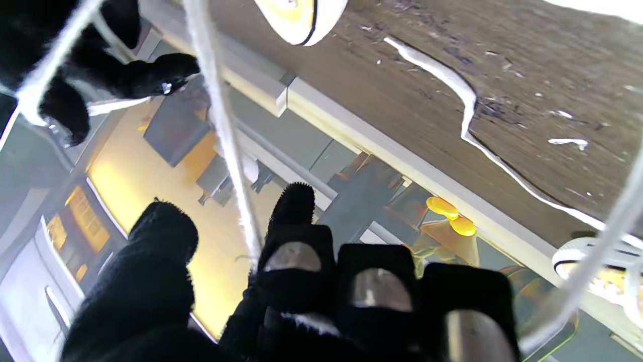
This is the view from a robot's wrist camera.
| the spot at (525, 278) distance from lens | 41.9 centimeters |
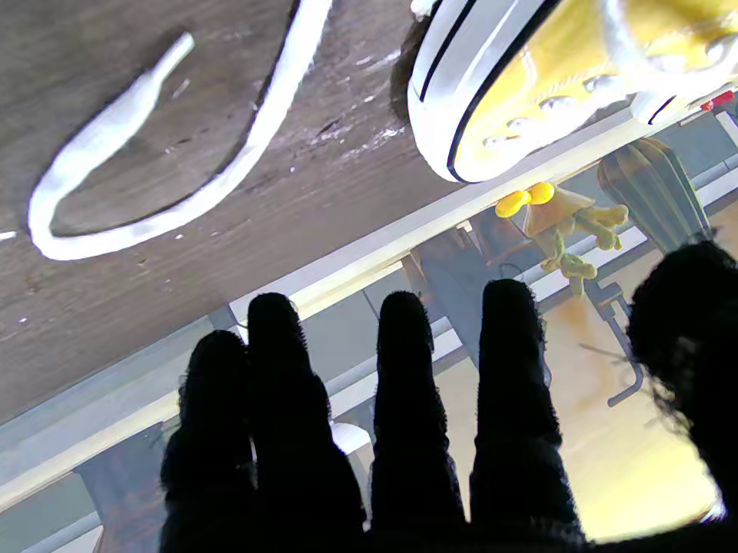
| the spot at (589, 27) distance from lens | 11.3 centimeters |
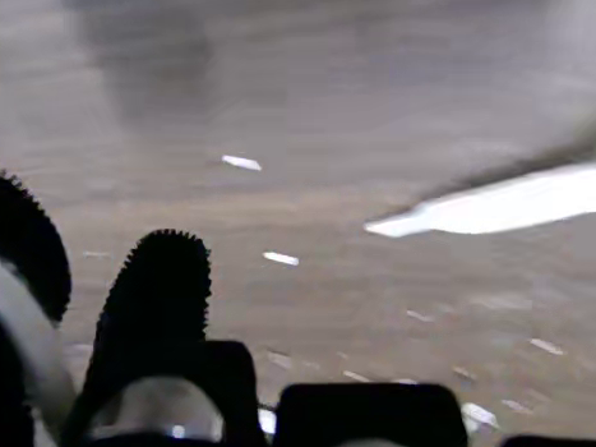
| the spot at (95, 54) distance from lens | 16.6 centimeters |
